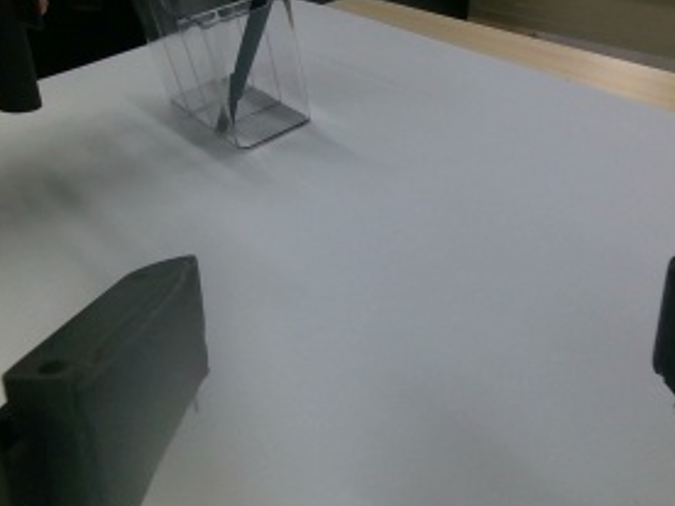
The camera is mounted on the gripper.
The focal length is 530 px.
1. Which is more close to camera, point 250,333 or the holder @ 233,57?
point 250,333
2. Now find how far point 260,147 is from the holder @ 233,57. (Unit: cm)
6.3
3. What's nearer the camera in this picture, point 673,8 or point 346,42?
point 346,42
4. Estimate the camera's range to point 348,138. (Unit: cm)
36.1
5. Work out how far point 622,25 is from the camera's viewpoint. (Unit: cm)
131.3
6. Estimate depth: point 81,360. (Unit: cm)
6.4
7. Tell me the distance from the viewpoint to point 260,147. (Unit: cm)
36.9
